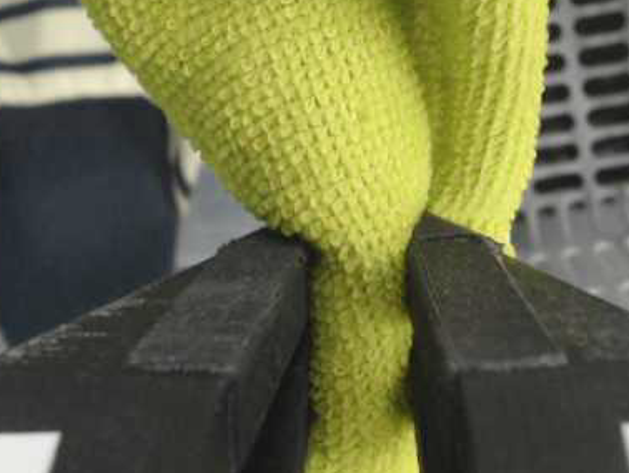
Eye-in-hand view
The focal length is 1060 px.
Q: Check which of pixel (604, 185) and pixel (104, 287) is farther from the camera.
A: Pixel (604, 185) is deeper.
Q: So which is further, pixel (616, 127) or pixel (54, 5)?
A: Probably pixel (616, 127).
